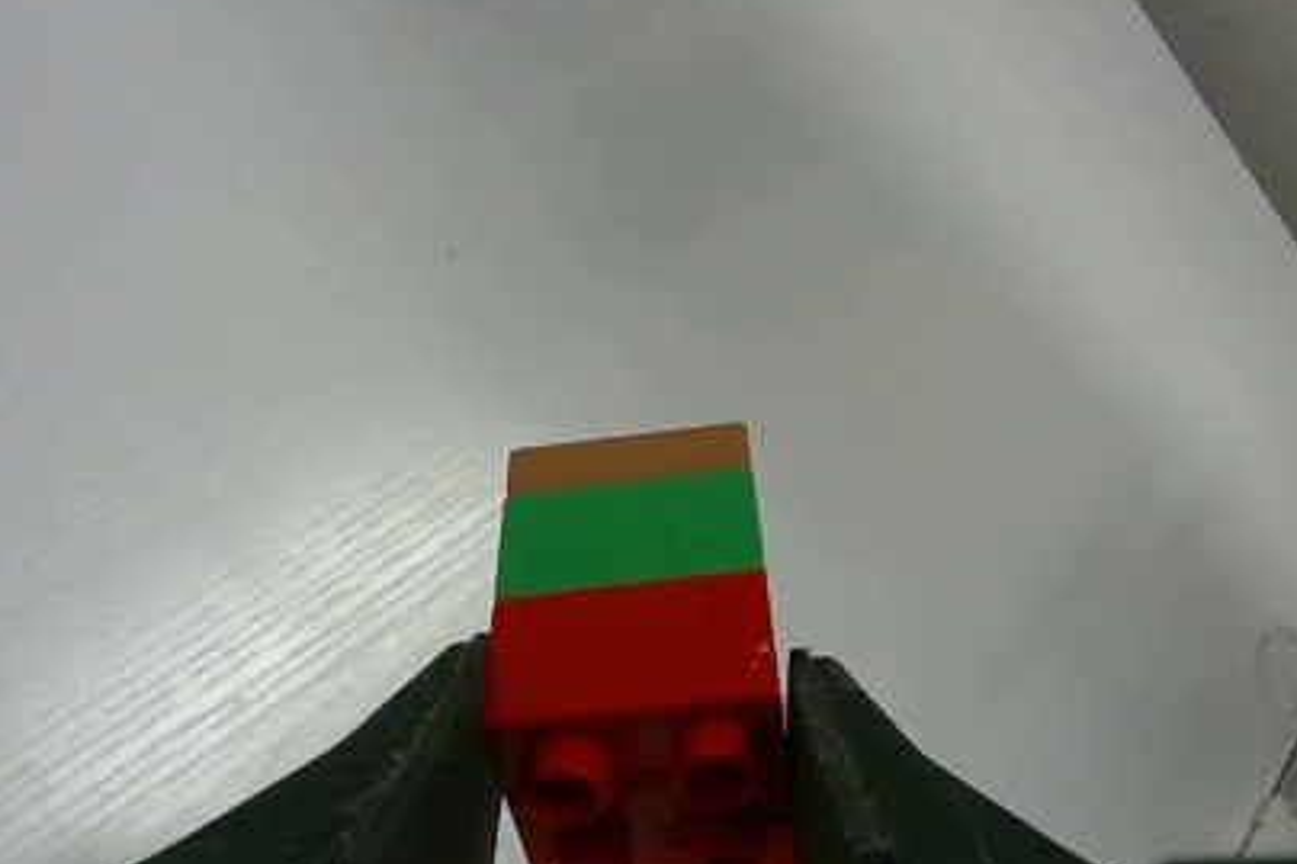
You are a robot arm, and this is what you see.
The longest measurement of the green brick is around 31 millimeters.
